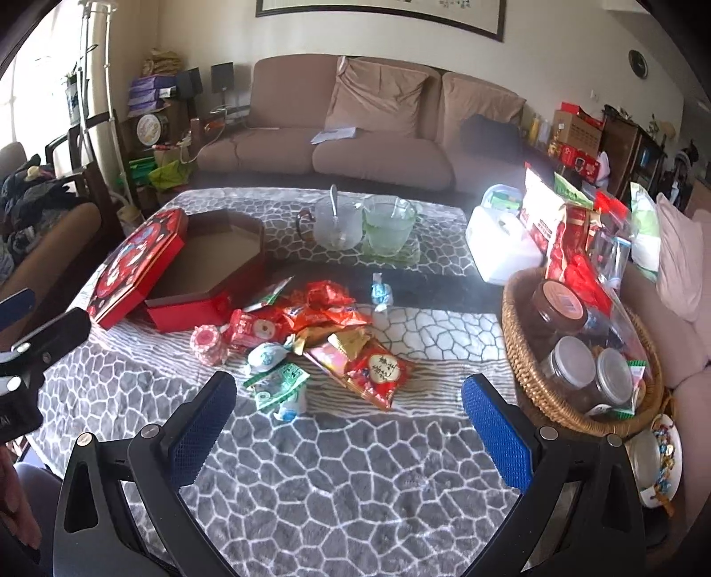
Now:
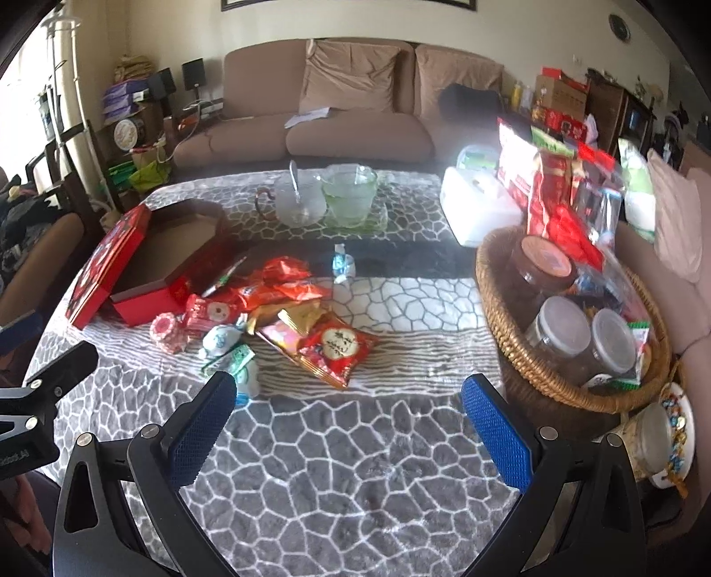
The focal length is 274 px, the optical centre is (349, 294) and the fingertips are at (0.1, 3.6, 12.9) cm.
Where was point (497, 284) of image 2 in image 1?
[520, 323]
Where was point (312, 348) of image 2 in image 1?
[360, 372]
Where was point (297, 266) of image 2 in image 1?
[341, 292]
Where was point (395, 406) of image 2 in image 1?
[429, 426]
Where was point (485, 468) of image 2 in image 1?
[501, 482]
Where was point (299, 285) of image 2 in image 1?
[344, 311]
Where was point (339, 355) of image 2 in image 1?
[384, 379]
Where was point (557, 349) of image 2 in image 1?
[567, 382]
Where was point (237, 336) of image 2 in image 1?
[284, 355]
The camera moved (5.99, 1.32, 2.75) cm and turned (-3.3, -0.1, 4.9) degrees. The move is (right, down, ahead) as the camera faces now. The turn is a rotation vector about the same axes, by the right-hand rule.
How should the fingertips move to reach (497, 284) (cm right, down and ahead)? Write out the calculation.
In image 1: (520, 323)
Lens distortion: too large to triangulate
Depth by eye ≈ 29.5 cm
Right of the camera ≈ 17.7 cm
Down from the camera ≈ -1.1 cm
Offset = (right, down, depth) - fingertips = (17.7, -1.1, 29.5) - (0.1, 3.6, 12.9) = (17.6, -4.7, 16.6) cm
Would the fingertips close on that exact spot? no
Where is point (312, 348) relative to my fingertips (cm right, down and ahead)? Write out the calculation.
In image 1: (360, 372)
Lens distortion: small
Corrected for the turn = (360, 372) rotated by (3.3, 0.1, -4.9) degrees = (366, 354)
Parallax in x = 366 - 312 = 54 px
Pixels from centre = 366 - 349 = 17 px
Depth = (focal length * move right - pixels from centre * move ahead) / parallax = (274 * 5.99 - 17 * 2.75) / 54 = (1641.26 - 46.75) / 54 = 1594.51 / 54 = 29.5 cm
Right of the camera ≈ -4.1 cm
Down from the camera ≈ 6.0 cm
Offset = (right, down, depth) - fingertips = (-4.1, 6.0, 29.5) - (0.1, 3.6, 12.9) = (-4.2, 2.4, 16.6) cm
Would the fingertips close on that exact spot? no
